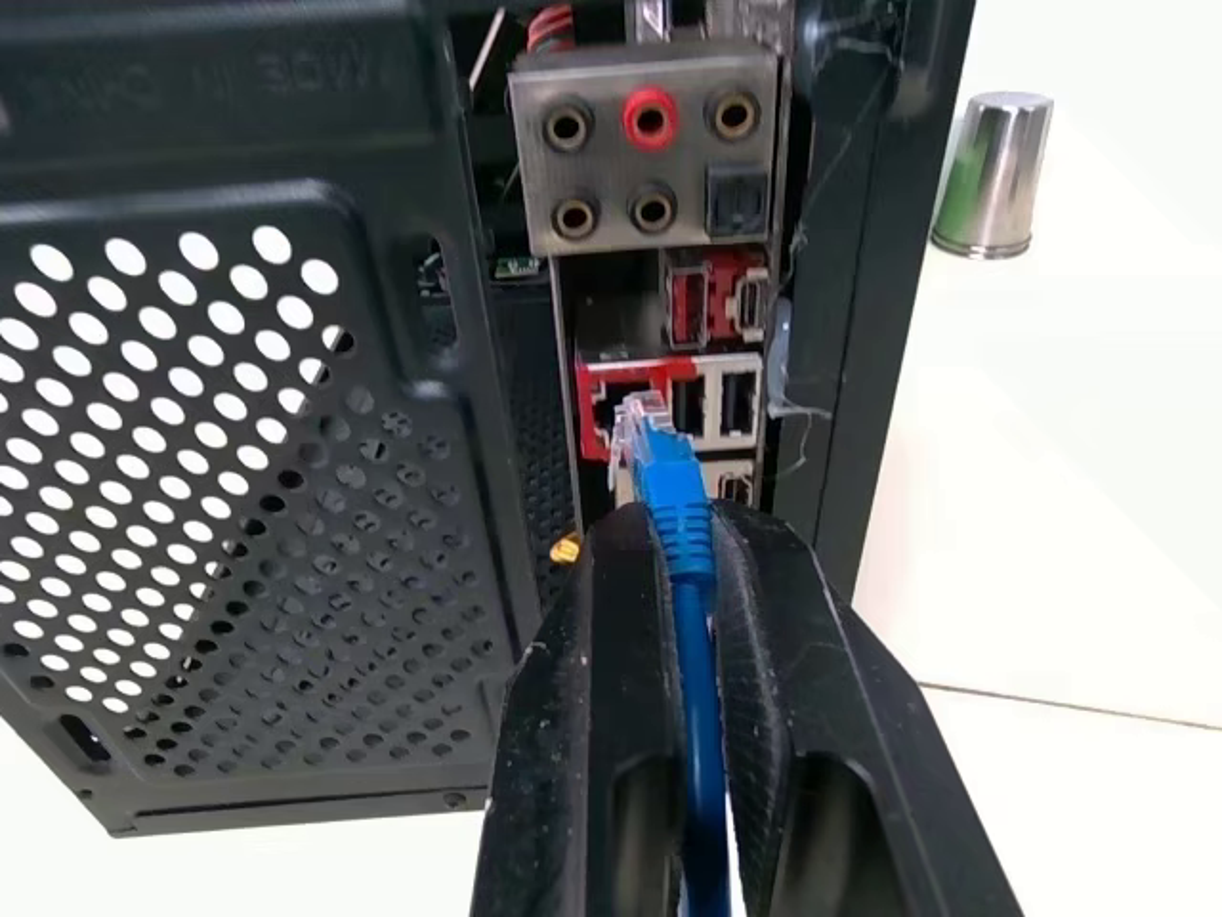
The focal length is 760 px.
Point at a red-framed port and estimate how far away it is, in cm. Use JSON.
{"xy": [617, 405], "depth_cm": 13.5}
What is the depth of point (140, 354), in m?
0.12
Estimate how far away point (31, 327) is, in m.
0.12
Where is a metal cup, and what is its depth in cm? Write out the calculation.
Position in the image: (993, 172)
Edge pixels: (977, 259), (1004, 93)
Size in pixels = sqrt((1004 - 977)^2 + (259 - 93)^2) = 168 px
Actual size: about 9.3 cm
Distance from the camera = focal length * actual size / size in pixels = 760 * 9.3 / 168 = 42.1 cm
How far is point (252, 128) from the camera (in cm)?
10.0
